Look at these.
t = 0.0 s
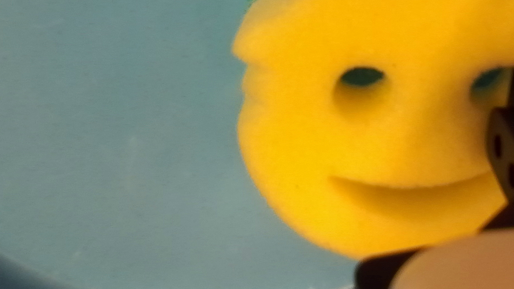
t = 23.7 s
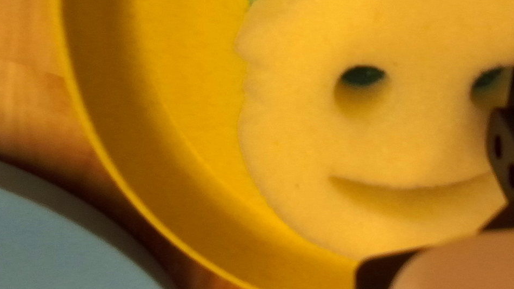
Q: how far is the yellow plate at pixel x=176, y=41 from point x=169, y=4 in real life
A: 1.2 cm
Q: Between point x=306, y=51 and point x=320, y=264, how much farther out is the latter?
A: 8.4 cm
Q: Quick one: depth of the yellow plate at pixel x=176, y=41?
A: 17.8 cm
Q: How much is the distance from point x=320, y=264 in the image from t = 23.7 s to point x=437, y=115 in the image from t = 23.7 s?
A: 9.6 cm
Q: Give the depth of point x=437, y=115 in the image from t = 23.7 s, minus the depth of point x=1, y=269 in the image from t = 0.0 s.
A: -7.5 cm
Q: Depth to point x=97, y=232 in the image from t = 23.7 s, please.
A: 19.7 cm
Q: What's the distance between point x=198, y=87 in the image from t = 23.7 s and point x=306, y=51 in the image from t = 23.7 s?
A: 5.6 cm
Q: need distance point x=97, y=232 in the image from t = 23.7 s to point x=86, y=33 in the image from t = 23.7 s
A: 6.9 cm
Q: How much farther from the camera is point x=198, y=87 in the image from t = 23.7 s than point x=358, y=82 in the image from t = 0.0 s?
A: 3.0 cm
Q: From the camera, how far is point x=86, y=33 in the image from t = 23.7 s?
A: 16.1 cm
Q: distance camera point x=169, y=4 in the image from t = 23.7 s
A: 17.1 cm
